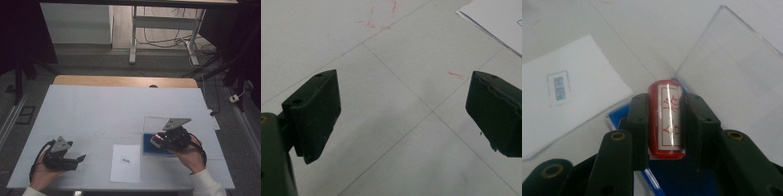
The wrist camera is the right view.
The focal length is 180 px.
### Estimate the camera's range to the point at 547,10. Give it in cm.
25.5

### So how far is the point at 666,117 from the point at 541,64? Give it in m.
0.195

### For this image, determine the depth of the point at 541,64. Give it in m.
0.213

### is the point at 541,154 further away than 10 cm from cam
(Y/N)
Y

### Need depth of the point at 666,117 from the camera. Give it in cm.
9.1

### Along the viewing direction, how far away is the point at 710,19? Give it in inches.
10.3

